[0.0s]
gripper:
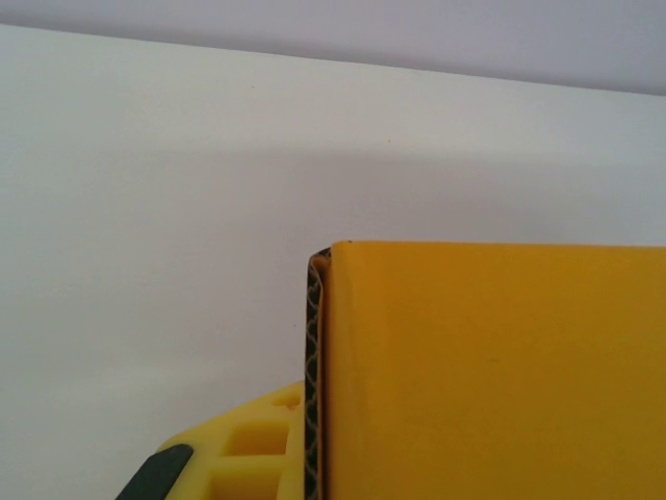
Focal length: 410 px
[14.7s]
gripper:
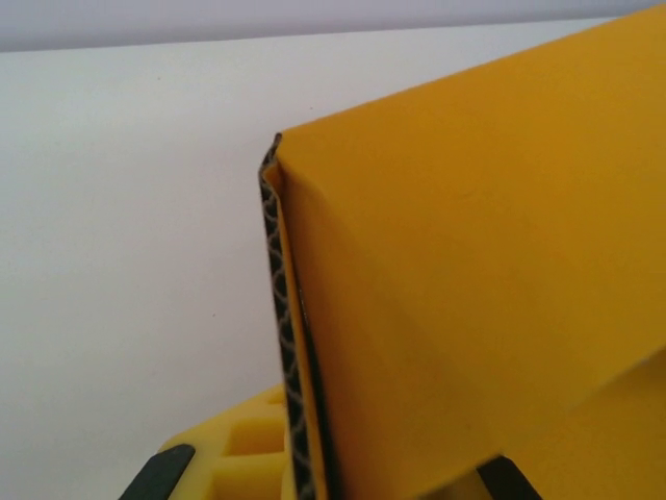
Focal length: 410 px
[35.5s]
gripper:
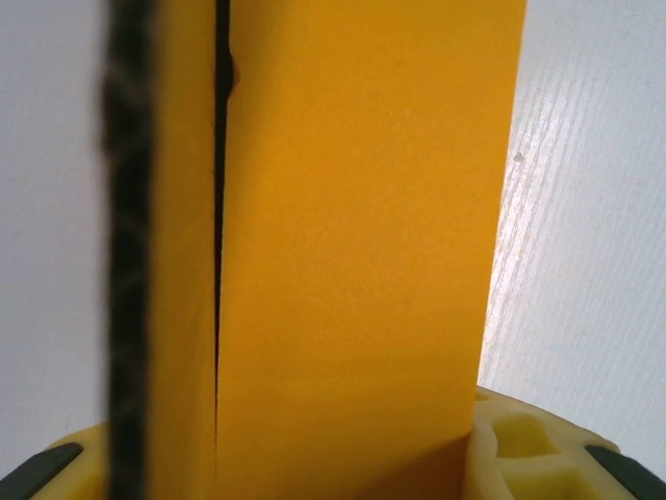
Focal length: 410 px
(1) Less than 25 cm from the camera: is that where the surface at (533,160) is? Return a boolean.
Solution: true
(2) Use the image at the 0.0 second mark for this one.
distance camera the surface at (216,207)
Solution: 29.2 cm
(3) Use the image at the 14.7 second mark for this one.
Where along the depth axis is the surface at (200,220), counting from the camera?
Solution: 27.2 cm
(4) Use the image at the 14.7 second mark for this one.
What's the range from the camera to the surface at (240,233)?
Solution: 27.0 cm
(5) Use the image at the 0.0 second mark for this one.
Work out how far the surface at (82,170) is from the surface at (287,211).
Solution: 14.6 cm
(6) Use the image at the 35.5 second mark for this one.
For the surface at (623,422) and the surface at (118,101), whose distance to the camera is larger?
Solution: the surface at (623,422)
